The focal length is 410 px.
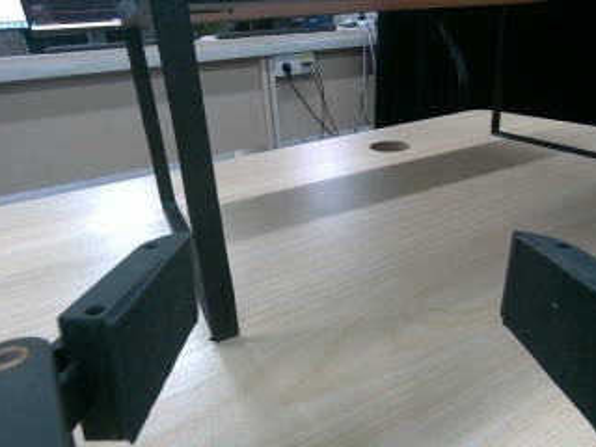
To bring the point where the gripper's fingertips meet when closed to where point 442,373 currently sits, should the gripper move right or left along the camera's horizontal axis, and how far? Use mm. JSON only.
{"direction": "right", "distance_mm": 60}

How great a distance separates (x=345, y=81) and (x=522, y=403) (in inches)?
61.43

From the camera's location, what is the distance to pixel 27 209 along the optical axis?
48.0 cm

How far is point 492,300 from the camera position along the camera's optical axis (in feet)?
0.847

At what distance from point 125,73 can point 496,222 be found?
124.6cm

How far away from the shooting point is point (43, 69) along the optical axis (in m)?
1.179

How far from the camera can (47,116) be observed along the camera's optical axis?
1235 millimetres

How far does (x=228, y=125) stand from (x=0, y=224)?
1.075 m

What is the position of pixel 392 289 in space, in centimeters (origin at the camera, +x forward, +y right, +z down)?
(27.9, 6.6, 4.6)

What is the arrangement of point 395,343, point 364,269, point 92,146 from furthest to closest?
point 92,146 → point 364,269 → point 395,343

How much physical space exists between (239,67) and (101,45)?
50.8cm

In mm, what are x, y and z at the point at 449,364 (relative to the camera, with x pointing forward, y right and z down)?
(212, 81, 75)

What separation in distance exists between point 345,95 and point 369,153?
1127 mm

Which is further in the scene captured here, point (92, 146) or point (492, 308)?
point (92, 146)

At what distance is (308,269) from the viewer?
311 mm

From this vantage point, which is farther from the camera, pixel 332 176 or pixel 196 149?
pixel 332 176

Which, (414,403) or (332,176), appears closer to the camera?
(414,403)

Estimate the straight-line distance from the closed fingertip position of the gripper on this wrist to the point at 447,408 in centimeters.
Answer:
12.2

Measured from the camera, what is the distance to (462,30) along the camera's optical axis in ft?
4.115

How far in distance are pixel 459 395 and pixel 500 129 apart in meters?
0.574

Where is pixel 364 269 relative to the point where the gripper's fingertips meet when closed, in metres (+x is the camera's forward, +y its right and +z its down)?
(0.192, 0.035, 0.027)

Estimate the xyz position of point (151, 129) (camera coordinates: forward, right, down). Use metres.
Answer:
(0.403, -0.142, -0.092)

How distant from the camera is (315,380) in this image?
210 millimetres

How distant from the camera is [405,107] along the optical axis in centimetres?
154.1

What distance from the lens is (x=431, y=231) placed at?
1.152ft

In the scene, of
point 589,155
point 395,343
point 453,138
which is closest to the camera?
point 395,343

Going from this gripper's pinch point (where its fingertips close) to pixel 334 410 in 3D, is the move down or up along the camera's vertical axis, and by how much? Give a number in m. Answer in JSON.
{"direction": "down", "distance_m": 0.082}
